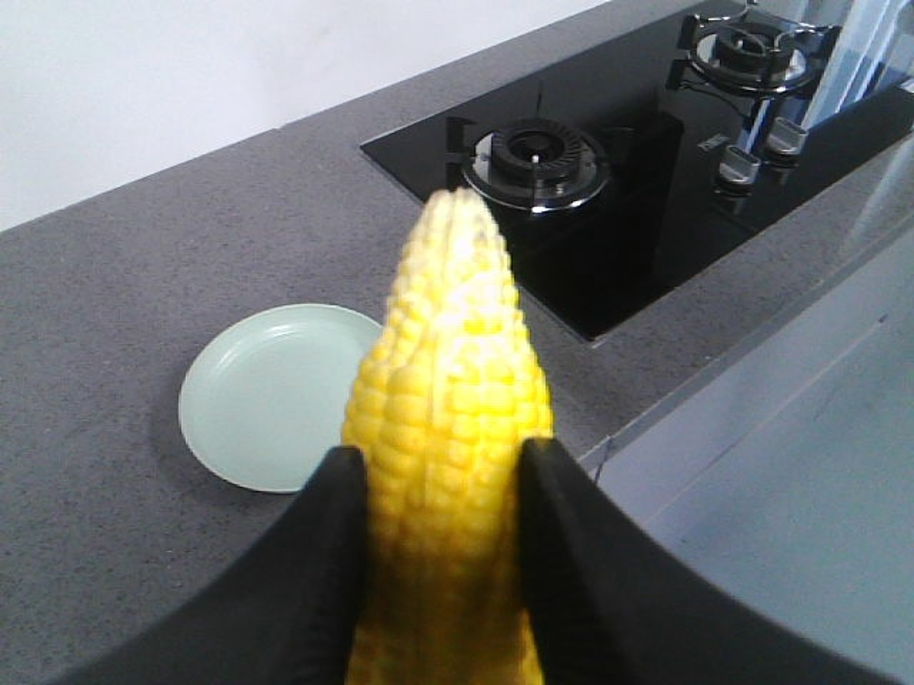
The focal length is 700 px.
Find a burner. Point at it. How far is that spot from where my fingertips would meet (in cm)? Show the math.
Where the fingertips would meet: pixel (442, 488), depth ≈ 12.0 cm
Burner: pixel (534, 164), depth ≈ 80.6 cm
Forward = object depth - fingertip depth = 80.6 - 12.0 = 68.6 cm
Right of the fingertips ≈ 10.7 cm
Down from the fingertips ≈ -20.2 cm
Straight-line distance = sqrt(forward^2 + right^2 + down^2) = sqrt(68.6^2 + 10.7^2 + (-20.2)^2) = 72.3 cm
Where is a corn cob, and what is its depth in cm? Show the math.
Location: (449, 398)
Opposite edges: (343, 437), (526, 437)
Span in the image = 526 - 343 = 183 px
Physical span ≈ 3.1 cm
Depth = focal length * physical span / span in the image = 700 * 3.1 / 183 = 11.9 cm
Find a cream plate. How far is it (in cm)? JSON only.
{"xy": [264, 391], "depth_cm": 62.7}
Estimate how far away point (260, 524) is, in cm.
55.0
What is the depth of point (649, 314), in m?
0.70
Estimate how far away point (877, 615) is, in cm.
135.9
